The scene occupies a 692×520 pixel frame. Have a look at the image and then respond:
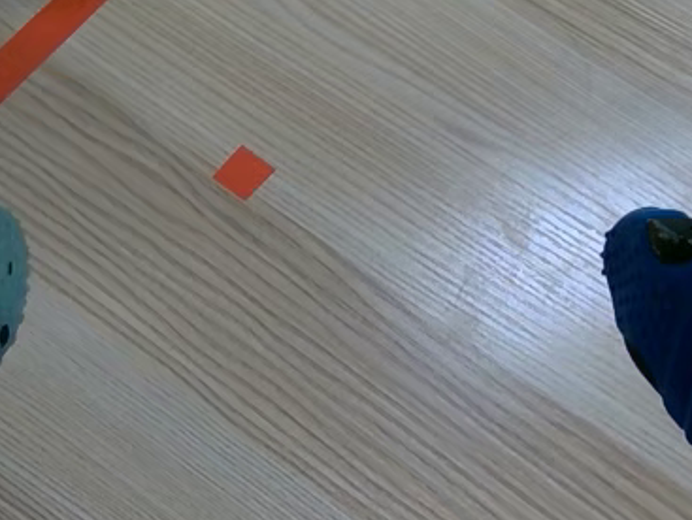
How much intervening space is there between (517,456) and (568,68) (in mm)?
185

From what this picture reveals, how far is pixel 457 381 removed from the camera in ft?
1.006

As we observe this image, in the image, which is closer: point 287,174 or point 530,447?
point 530,447

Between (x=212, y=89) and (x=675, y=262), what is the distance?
0.914ft

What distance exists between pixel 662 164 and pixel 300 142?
171mm

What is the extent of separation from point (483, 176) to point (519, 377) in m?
0.091

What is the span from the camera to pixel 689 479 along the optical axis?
299mm

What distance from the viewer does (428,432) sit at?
0.300m

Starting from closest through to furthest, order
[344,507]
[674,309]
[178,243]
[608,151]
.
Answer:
[674,309] → [344,507] → [178,243] → [608,151]

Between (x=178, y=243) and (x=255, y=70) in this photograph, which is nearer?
(x=178, y=243)

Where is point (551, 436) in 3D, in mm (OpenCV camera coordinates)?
(84, 72, 302)

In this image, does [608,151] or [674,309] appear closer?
[674,309]

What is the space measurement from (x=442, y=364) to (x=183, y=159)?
143 millimetres

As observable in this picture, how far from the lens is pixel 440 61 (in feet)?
1.145

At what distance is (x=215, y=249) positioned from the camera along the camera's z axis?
318 mm

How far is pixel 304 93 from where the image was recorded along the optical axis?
1.117ft

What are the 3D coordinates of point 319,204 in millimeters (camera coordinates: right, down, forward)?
(-11, -25, 325)

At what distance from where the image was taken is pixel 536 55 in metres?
0.353

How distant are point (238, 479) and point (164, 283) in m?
0.085

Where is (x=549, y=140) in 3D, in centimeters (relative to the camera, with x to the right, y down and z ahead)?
(9.6, -5.6, 34.0)

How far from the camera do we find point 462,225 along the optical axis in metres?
0.326

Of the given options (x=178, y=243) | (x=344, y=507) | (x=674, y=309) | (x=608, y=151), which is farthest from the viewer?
(x=608, y=151)

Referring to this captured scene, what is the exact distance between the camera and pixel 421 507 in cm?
29.2
